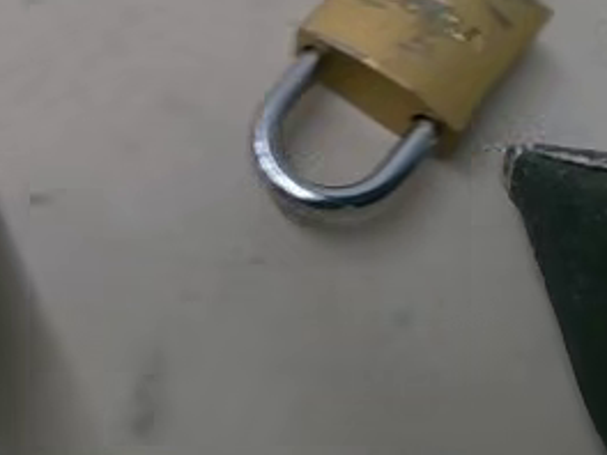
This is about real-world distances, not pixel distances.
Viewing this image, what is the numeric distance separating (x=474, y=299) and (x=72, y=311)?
0.046 metres

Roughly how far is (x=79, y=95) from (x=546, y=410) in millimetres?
65

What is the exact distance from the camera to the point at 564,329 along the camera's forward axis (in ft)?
0.335

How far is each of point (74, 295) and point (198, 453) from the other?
0.022 m

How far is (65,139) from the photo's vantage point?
111 millimetres

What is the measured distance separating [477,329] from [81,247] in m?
0.046

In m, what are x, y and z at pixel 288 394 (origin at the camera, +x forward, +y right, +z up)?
(0.102, -0.002, -0.018)

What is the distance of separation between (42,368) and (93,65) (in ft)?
0.132

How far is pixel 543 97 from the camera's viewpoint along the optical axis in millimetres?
122

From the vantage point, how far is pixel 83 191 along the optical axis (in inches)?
4.28

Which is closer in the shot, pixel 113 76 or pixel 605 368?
pixel 605 368

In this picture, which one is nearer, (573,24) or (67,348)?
(67,348)

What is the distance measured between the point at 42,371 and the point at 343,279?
0.035m

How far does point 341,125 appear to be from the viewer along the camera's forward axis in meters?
0.116

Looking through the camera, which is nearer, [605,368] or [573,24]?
[605,368]

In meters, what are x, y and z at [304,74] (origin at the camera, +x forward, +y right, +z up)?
(0.113, 0.000, 0.019)

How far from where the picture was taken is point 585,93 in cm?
12.3

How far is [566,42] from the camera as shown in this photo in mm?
126

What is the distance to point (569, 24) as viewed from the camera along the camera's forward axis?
127mm

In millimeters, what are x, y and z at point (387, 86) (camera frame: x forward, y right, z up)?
(112, 10, 17)

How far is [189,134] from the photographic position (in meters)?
0.114
